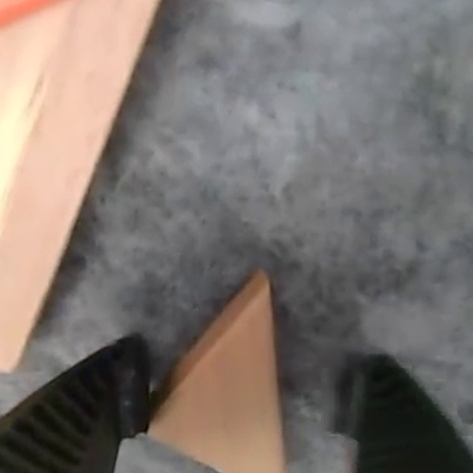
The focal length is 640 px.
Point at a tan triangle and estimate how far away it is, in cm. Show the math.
Position in the image: (218, 416)
Edges: (161, 399), (277, 389)
Size in the image = √((277 − 161)² + (399 − 389)²) = 116 px
Physical size ≈ 2.1 cm
Distance from the camera = focal length × physical size / size in the image = 640 × 2.1 / 116 = 11.6 cm
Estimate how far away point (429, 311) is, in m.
0.114
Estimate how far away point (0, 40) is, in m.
0.092
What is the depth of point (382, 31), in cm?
9.3
